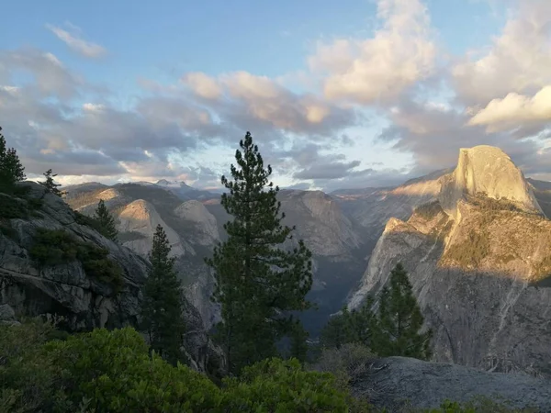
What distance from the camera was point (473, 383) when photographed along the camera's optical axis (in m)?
14.6

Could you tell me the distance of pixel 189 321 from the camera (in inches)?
1647

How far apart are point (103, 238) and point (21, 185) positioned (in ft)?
30.1

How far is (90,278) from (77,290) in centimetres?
190

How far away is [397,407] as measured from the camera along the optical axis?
13375 mm

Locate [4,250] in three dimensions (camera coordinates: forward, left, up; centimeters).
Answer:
(2247, 1813, -291)

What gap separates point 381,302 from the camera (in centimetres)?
3472

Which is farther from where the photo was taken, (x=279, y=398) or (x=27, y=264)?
(x=27, y=264)

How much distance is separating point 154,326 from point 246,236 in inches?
568

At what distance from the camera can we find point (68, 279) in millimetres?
25016

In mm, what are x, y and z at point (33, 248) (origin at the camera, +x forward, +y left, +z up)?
(24016, 17277, -2983)

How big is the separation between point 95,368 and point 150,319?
2450 cm

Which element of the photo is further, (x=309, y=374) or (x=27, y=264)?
(x=27, y=264)

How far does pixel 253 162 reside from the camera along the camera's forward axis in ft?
79.0

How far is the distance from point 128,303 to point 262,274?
1624 cm

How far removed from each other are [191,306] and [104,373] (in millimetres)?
41914

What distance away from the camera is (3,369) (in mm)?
5645

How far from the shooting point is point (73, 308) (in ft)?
80.0

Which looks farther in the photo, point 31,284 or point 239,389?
point 31,284

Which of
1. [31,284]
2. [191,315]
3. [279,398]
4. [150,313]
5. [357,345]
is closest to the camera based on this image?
[279,398]

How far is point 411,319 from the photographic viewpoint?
3269 centimetres

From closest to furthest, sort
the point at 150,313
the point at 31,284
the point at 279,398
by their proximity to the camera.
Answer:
the point at 279,398, the point at 31,284, the point at 150,313

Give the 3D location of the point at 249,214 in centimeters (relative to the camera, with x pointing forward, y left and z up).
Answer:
(2358, 183, -55)
